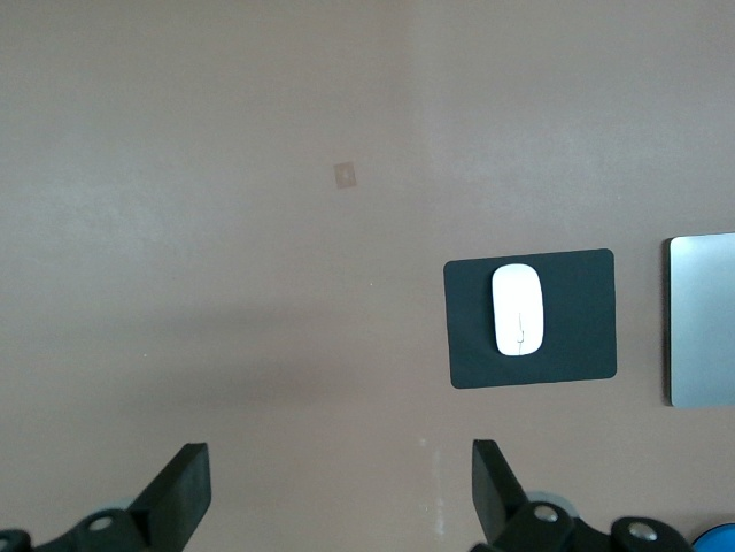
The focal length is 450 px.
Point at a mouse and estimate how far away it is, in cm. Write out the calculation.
Pixel: (517, 284)
Opposite edges: (514, 263), (522, 355)
Span in pixels = √((522 - 514)² + (355 - 263)²) = 92 px
Real span ≈ 11.3 cm
Depth = focal length · real span / span in pixels = 450 · 11.3 / 92 = 55.3 cm
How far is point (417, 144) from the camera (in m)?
0.533
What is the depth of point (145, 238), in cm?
55.9
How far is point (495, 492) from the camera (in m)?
0.119
